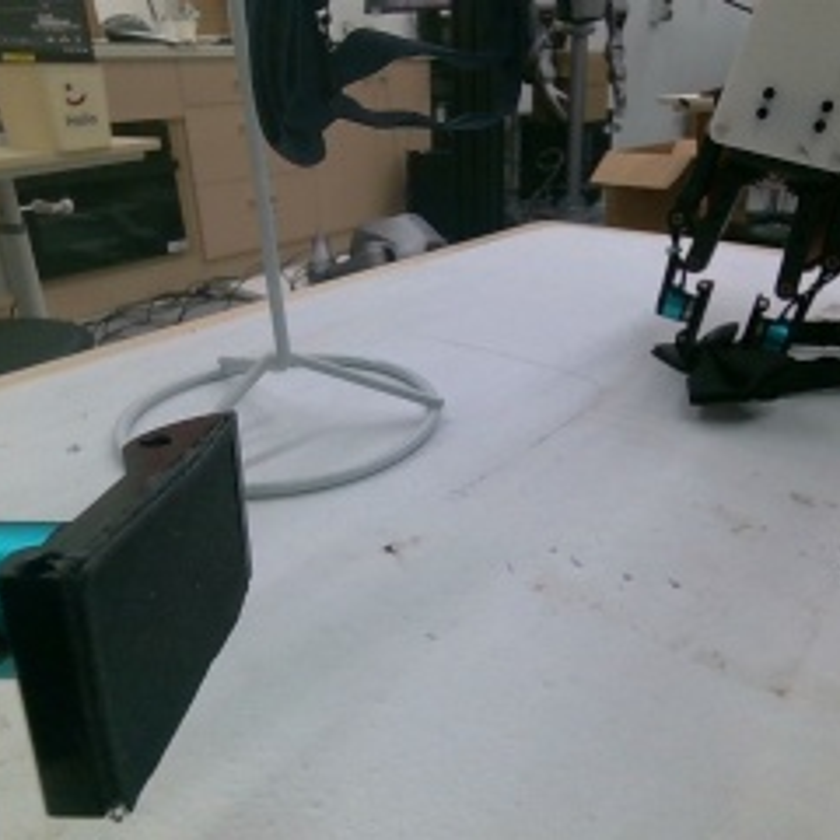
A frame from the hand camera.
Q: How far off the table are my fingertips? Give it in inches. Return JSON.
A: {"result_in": 3.4}
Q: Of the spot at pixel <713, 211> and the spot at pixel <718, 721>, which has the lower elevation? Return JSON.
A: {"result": "spot at pixel <718, 721>"}
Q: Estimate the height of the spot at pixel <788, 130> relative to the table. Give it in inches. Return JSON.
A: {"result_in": 4.6}
